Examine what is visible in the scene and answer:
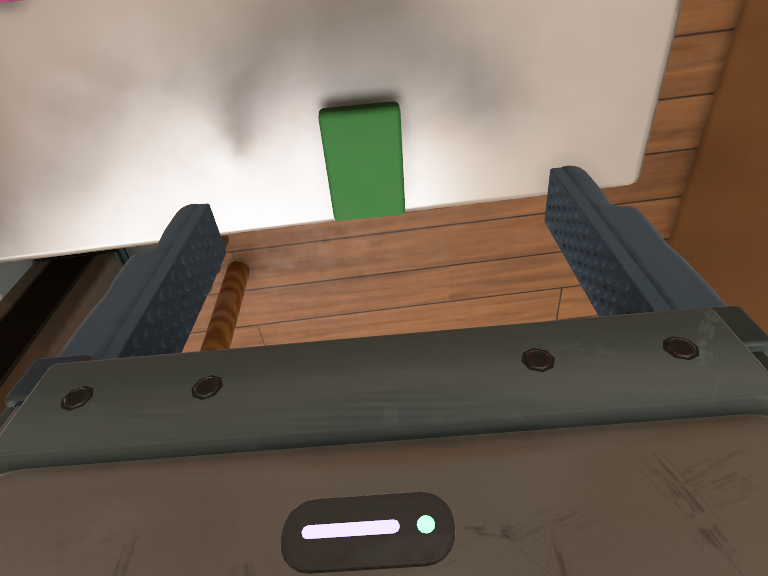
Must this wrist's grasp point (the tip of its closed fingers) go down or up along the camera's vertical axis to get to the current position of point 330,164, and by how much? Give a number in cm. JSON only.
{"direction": "up", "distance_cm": 2.2}

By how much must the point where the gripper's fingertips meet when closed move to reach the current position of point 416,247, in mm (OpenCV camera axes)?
(88, -83, 1122)

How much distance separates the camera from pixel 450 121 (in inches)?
7.27

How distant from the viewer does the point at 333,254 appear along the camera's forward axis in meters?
1.279

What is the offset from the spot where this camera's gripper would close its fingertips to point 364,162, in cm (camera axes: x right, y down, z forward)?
(-0.6, -2.3, 2.2)

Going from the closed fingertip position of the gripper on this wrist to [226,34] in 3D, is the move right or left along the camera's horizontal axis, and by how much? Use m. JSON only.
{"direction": "left", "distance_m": 0.052}

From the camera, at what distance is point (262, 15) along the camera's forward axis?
0.159m

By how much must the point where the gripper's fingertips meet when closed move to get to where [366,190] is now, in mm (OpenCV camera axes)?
(-6, -13, 29)

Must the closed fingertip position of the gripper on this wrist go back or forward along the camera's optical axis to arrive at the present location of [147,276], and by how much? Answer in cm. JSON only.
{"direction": "back", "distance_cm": 3.8}

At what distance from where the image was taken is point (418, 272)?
1335mm

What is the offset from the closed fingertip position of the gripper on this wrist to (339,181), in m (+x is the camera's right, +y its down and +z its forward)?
(-0.016, -0.016, 0.026)

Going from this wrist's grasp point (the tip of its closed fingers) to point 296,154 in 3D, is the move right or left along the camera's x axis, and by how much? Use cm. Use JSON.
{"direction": "left", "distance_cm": 3.3}

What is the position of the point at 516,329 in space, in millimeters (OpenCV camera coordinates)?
(21, 7, 77)

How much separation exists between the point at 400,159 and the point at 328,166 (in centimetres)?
2.8

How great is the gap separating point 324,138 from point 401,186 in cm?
3.5

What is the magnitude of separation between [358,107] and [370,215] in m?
0.043

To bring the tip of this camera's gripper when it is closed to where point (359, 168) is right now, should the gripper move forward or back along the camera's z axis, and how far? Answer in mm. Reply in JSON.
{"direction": "forward", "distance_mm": 23}

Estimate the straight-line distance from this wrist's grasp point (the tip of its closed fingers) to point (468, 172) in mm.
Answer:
56

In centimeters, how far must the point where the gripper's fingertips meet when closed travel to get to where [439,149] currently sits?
4.8

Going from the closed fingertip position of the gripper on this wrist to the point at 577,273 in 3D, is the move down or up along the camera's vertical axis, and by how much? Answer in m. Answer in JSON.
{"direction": "down", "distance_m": 0.021}
